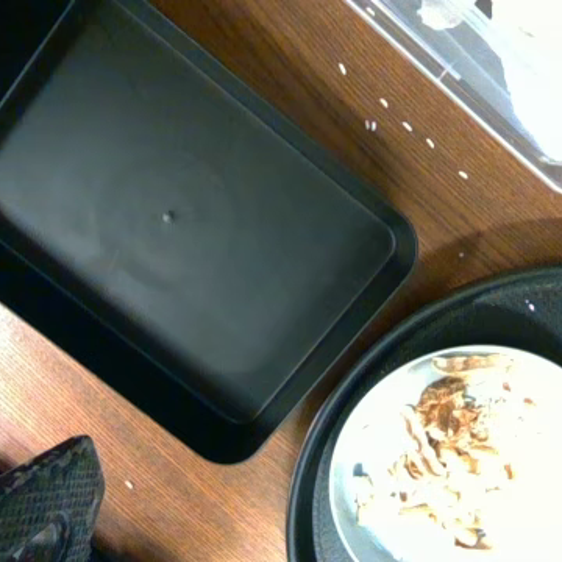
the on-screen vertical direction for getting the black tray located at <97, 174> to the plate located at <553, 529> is down
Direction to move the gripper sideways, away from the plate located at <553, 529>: left.
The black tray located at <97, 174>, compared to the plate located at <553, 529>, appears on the left side in the image.
